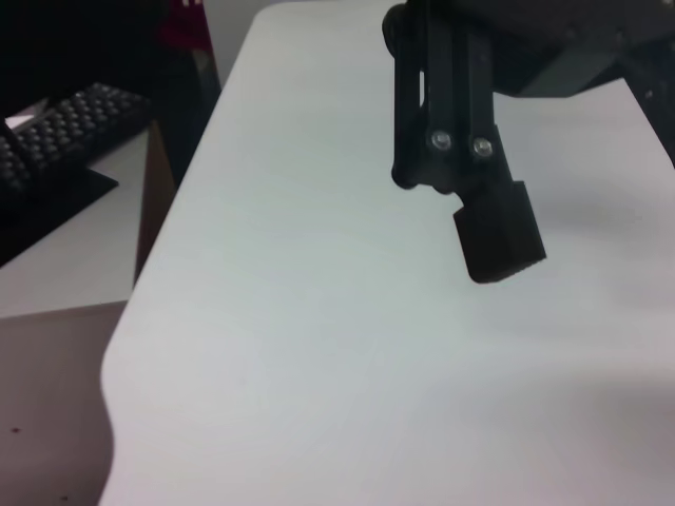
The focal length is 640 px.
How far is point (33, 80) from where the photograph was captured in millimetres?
671

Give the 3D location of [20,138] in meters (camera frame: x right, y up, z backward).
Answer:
(-0.371, 0.136, -0.740)

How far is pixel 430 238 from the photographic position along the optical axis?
0.333 metres

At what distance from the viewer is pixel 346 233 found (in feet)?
1.115

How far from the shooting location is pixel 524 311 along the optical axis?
294 millimetres

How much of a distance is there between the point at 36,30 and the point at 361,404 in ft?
1.860

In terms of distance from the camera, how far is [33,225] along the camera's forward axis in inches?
26.95

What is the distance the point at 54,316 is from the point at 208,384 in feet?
1.309

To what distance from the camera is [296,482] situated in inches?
9.59

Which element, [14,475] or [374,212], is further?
[14,475]

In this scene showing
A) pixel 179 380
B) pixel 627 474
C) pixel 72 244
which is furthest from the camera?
pixel 72 244

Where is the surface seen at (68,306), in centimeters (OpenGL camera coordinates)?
(-26.5, -4.7, -61.9)

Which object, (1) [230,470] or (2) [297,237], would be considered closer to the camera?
(1) [230,470]

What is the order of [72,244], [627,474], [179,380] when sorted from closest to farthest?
[627,474] < [179,380] < [72,244]

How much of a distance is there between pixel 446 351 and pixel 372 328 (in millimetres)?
35

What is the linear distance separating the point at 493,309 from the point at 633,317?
0.061 metres

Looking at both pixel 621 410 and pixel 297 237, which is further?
pixel 297 237

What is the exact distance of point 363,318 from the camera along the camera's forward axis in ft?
0.978

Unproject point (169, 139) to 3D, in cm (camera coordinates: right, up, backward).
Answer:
(-23.6, 15.9, -86.8)

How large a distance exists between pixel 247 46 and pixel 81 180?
0.327m

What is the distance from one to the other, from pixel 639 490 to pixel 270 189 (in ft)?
0.785

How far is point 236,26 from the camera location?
2.107 ft

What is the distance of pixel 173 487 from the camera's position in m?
0.246
